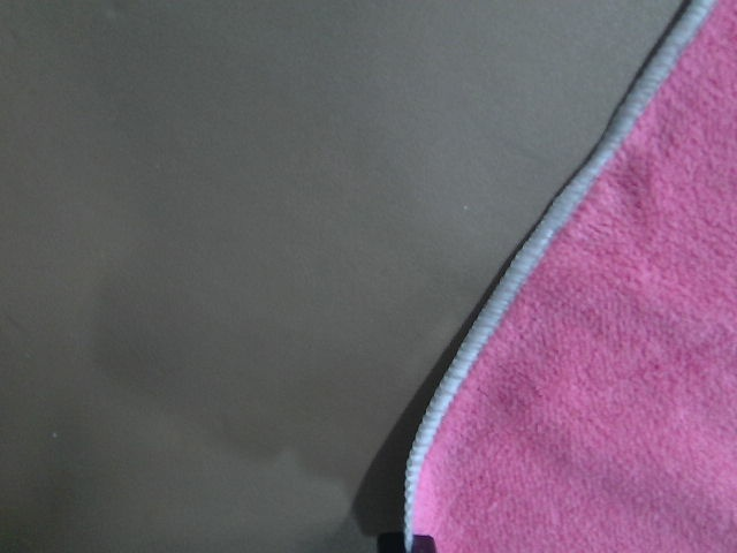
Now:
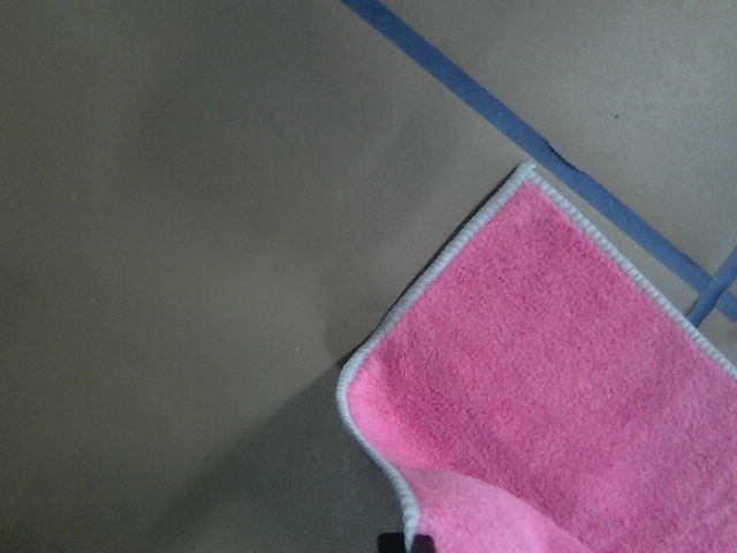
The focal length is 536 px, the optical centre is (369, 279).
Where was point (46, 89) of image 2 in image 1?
out of view
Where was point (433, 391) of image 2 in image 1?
[702, 229]
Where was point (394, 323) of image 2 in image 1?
[626, 126]
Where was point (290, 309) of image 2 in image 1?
[458, 127]
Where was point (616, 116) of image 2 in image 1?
out of view
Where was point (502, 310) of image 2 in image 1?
out of view
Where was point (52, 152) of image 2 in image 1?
out of view
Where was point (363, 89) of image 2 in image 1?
out of view
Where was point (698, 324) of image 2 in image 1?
out of view
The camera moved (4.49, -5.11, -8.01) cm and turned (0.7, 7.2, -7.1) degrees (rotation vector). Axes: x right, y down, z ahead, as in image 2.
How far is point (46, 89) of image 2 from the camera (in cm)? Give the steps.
Match in image 1: out of view, so can't triangulate
Depth by eye ≈ 21.4 cm
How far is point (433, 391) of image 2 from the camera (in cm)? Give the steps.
Match in image 1: (702, 229)
Lens distortion: small
With the camera's turn undone = (702, 229) rotated by (-0.7, -7.2, 7.1) degrees = (618, 273)
Shift in x = 618 − 433 = 185 px
Pixels from centre = 618 − 369 = 249 px
Depth = (focal length × move right − pixels from centre × move ahead) / shift = (536 × 4.49 − 249 × (-8.01)) / 185 = (2406.64 − (-1994.49)) / 185 = 4401.13 / 185 = 23.8 cm
